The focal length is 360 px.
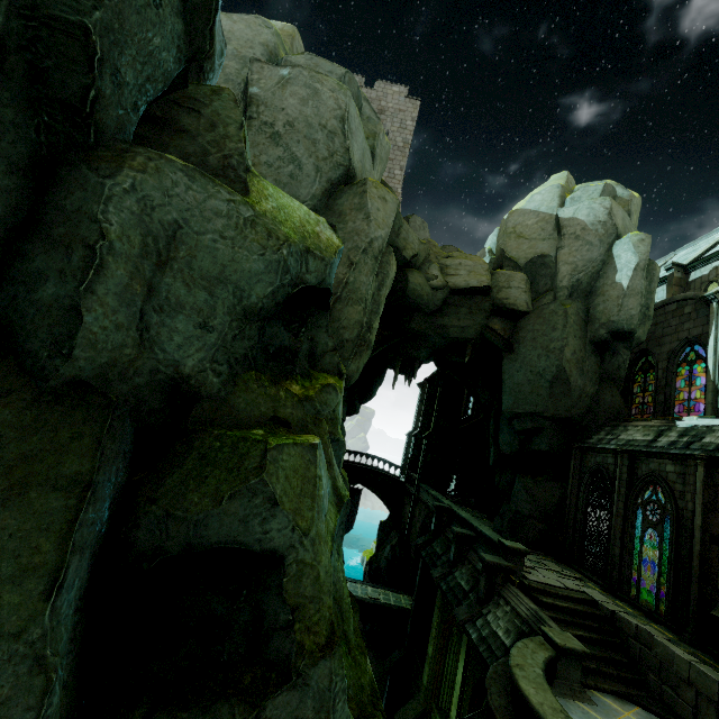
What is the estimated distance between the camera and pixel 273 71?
980 centimetres

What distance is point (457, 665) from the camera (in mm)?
14422

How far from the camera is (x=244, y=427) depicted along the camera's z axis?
16.1 feet

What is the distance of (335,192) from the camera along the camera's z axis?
10.0m

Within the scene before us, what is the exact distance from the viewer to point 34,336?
3.52m

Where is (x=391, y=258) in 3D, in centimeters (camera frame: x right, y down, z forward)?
(103, -323, 1153)

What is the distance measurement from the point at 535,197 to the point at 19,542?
93.3ft

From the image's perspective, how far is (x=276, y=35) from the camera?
38.1 ft

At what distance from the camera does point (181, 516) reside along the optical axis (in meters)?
3.55

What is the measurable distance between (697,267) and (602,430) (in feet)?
44.9

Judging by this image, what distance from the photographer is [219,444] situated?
423cm

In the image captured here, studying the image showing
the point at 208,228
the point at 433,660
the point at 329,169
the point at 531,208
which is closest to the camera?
the point at 208,228

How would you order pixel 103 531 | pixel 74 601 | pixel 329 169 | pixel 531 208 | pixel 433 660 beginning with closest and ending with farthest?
pixel 74 601
pixel 103 531
pixel 329 169
pixel 433 660
pixel 531 208

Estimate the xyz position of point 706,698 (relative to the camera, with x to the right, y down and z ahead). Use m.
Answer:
(8.78, 8.58, 9.11)

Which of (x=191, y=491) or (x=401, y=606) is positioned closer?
(x=191, y=491)

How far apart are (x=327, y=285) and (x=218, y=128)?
2.95 metres

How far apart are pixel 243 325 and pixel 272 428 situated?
5.00 feet

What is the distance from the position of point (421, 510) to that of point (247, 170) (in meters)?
28.7

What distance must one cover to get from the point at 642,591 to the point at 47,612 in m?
23.7

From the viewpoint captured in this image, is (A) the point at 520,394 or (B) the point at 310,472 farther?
(A) the point at 520,394

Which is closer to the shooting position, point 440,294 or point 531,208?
point 440,294

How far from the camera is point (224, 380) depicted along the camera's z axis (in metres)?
4.97

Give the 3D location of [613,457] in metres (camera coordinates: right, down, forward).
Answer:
(11.40, 4.40, 16.11)
